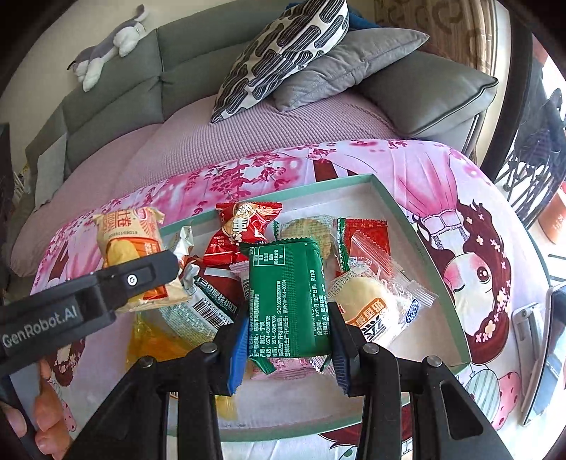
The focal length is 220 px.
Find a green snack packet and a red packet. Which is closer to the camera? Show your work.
Green snack packet: at (287, 294), depth ≈ 10.9 cm
Red packet: at (244, 221), depth ≈ 19.6 cm
Comparison: 10.9 < 19.6
Closer: green snack packet
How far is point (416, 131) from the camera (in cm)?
32.3
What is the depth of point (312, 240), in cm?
13.2
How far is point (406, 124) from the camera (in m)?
0.332
